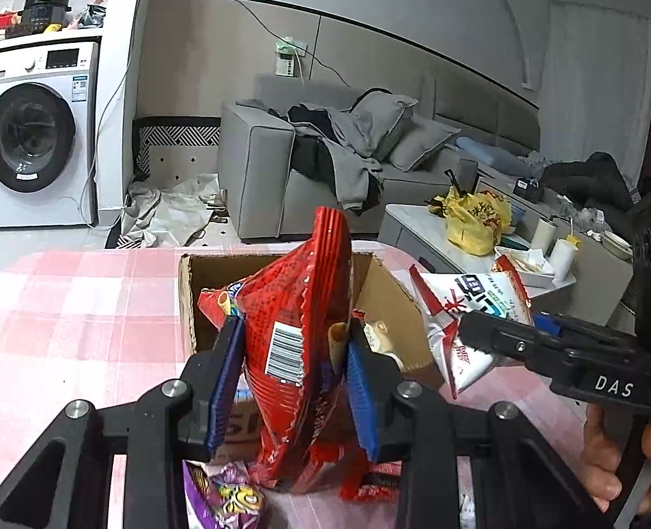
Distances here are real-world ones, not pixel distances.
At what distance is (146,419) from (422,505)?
0.062 metres

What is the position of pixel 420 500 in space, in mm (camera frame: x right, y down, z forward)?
(19, 45, 50)

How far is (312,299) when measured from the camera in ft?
0.320

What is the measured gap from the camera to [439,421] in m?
0.070

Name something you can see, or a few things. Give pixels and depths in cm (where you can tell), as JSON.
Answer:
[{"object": "purple pack", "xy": [237, 510]}, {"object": "red snack bag", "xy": [295, 333], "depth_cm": 10.1}, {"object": "pink checked table", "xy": [50, 323]}, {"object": "open cardboard box", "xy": [387, 301]}]

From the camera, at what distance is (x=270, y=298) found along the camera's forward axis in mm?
109

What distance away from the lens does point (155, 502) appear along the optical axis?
0.143ft

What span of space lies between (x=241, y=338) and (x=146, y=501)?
0.234ft

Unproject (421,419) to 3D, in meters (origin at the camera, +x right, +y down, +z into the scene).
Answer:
(0.023, 0.037, 0.071)

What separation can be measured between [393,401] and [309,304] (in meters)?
0.037

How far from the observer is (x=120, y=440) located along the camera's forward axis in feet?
0.194

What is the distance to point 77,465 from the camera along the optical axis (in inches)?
1.76

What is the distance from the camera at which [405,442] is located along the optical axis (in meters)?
0.068

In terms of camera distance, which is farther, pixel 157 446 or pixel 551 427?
pixel 551 427

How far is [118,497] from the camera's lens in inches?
7.80

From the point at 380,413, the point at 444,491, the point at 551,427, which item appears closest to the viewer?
the point at 444,491
